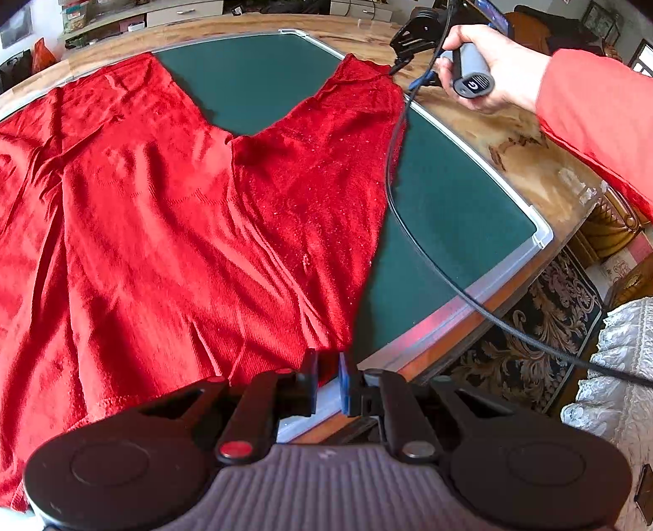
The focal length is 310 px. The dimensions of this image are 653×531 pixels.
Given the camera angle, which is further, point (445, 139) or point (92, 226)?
point (445, 139)

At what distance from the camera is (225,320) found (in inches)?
6.53

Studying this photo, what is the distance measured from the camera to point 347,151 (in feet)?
0.894

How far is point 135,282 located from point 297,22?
0.759 m

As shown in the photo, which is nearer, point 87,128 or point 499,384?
point 87,128

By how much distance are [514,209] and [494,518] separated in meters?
0.336

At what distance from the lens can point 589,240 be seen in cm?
107.5

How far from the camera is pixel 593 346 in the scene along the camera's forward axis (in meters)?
0.841

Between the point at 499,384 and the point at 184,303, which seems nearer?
the point at 184,303

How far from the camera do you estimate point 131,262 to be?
0.173m

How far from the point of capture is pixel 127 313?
0.508ft

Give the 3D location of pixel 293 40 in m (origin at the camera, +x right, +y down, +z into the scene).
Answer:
(-0.061, -0.413, 0.460)

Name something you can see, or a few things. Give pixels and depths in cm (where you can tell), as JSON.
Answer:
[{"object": "patterned rug", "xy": [542, 327], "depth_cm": 83.6}, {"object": "black cable", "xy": [404, 226]}, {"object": "green mat", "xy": [450, 201], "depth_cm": 27.4}]

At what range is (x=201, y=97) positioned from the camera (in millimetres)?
297

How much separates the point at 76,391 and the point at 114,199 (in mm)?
145

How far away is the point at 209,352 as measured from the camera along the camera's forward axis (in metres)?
0.154

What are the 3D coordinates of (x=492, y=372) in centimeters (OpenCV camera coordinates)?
(45.3, 28.6, 72.5)

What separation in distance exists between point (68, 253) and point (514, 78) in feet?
1.248
